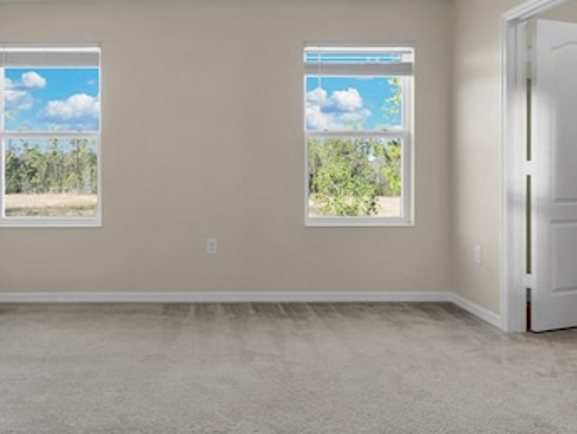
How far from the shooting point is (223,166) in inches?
170

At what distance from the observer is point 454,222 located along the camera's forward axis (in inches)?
181

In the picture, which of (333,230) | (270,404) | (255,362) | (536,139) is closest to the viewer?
(270,404)

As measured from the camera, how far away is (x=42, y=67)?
4.09 metres

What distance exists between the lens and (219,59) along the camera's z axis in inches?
167

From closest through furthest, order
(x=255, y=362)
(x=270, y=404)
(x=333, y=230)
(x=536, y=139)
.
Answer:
(x=270, y=404) → (x=255, y=362) → (x=536, y=139) → (x=333, y=230)

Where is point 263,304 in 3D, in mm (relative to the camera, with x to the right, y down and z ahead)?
(-225, 698, 4407)

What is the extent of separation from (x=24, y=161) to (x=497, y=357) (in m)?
3.72

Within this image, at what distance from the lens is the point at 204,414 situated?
2406mm

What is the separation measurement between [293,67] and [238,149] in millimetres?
815

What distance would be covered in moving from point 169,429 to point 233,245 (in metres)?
2.25

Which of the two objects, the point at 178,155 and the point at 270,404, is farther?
the point at 178,155

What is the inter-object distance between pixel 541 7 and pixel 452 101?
1.17 m

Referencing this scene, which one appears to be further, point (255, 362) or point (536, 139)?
point (536, 139)

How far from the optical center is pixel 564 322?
157 inches

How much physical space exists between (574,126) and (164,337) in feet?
10.2

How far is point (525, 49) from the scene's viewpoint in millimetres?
3793

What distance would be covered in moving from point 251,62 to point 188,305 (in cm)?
204

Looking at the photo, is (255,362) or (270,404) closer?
(270,404)

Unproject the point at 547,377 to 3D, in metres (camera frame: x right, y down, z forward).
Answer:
(1.32, 0.82, 3.09)

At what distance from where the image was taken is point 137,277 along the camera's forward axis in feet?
14.1

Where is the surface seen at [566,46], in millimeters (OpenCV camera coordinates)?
(1861, -1177, 3853)

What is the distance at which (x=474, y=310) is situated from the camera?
4308 millimetres
